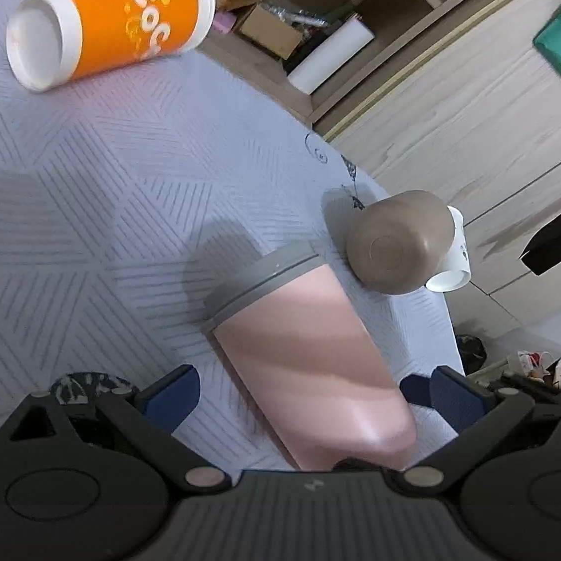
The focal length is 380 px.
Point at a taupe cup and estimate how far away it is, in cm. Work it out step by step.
Position in the image: (400, 240)
Edges: (386, 199), (418, 287)
Size in pixels = sqrt((418 - 386)^2 + (287 - 199)^2) = 94 px
Physical size ≈ 7.2 cm
Depth = focal length * physical size / size in pixels = 380 * 7.2 / 94 = 29.1 cm
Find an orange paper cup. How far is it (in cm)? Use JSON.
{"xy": [83, 27], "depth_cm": 12.9}
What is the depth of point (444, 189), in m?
0.721
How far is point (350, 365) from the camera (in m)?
0.151
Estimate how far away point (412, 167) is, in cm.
67.5
